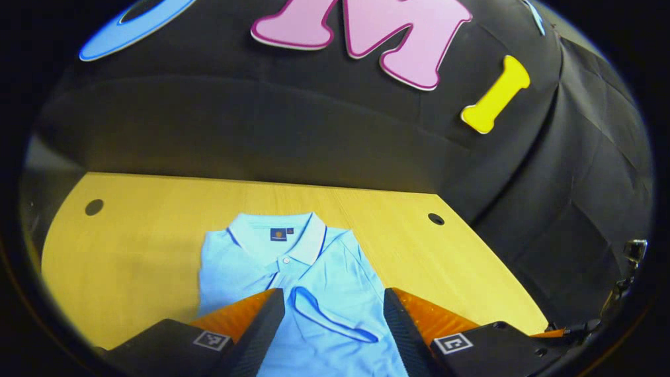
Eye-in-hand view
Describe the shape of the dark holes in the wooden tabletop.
round

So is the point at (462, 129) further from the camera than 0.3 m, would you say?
yes

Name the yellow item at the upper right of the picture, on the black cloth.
a yellow letter I

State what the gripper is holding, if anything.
The gripper isn't holding anything; its jaws are open.

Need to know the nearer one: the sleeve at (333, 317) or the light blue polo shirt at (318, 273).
the sleeve

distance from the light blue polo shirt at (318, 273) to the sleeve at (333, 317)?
0.076 m

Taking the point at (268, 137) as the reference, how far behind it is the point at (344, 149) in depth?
0.061 m

